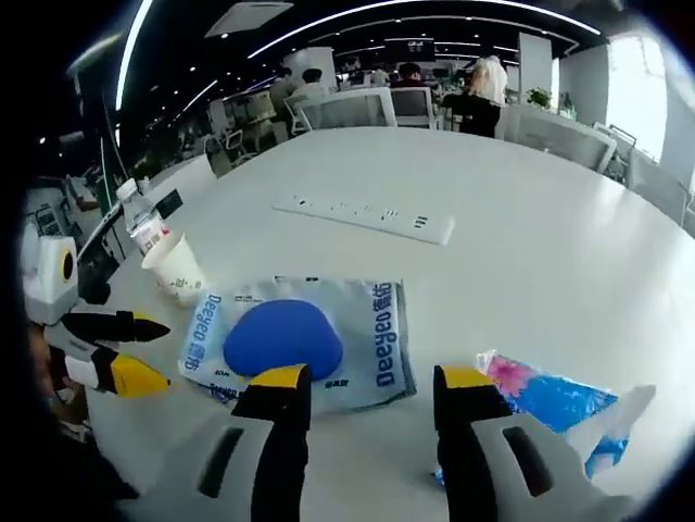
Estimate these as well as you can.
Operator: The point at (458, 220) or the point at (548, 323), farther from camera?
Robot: the point at (458, 220)
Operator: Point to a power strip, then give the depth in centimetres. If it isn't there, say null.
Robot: (364, 218), 32.1 centimeters
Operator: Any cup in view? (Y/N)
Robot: Y
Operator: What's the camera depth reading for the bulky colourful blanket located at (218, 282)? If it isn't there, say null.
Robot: null
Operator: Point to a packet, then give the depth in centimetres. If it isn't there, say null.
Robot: (299, 337), 18.3 centimeters
